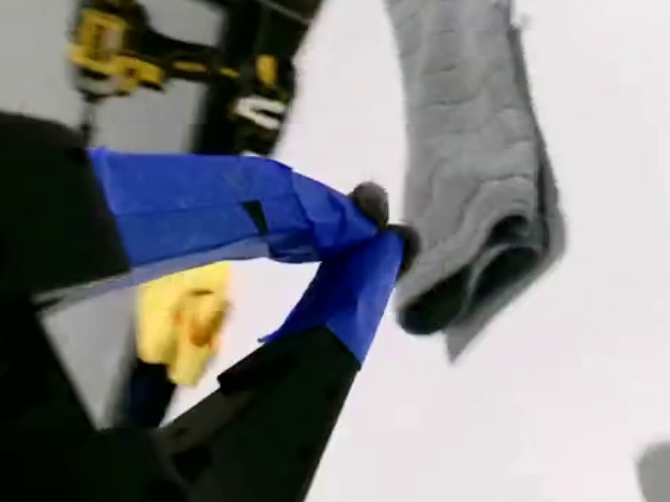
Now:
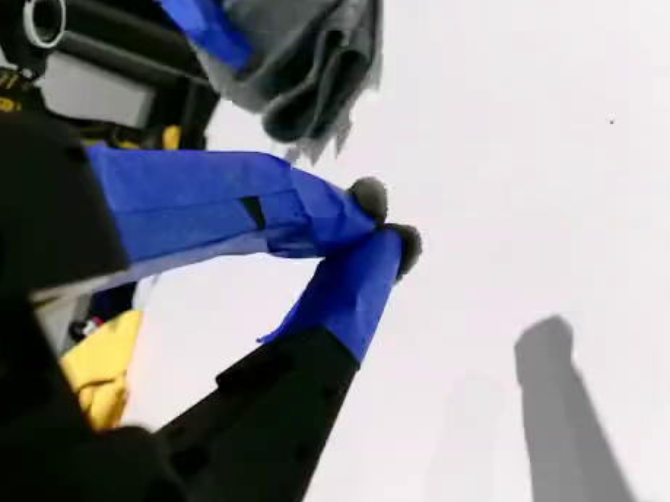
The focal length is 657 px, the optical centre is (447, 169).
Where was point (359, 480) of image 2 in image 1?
[529, 426]
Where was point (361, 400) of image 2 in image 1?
[526, 354]
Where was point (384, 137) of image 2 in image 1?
[544, 103]
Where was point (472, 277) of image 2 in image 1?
[666, 257]
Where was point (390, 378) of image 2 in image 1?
[562, 338]
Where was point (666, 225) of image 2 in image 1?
out of view
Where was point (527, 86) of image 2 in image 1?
out of view
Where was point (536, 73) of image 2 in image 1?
out of view
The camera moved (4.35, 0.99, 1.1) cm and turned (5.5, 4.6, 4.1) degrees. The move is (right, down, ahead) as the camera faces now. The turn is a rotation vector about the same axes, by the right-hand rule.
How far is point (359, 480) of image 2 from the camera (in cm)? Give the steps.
Same point in image 1: (529, 426)
Lens distortion: small
Corrected for the turn = (529, 426) rotated by (-5.5, -4.6, -4.1) degrees = (499, 494)
Parallax in x = 499 − 359 = 140 px
Pixels from centre = 499 − 447 = 52 px
Depth = (focal length × move right − pixels from centre × move ahead) ÷ parallax = (657 × 4.35 − 52 × 1.1) ÷ 140 = (2857.95 − 57.2) ÷ 140 = 2800.75 ÷ 140 = 20.0 cm
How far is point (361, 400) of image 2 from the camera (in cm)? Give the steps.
Same point in image 1: (526, 354)
Lens distortion: small
Corrected for the turn = (526, 354) rotated by (-5.5, -4.6, -4.1) degrees = (490, 418)
Parallax in x = 490 − 361 = 129 px
Pixels from centre = 490 − 447 = 43 px
Depth = (focal length × move right − pixels from centre × move ahead) ÷ parallax = (657 × 4.35 − 43 × 1.1) ÷ 129 = (2857.95 − 47.3) ÷ 129 = 2810.65 ÷ 129 = 21.8 cm
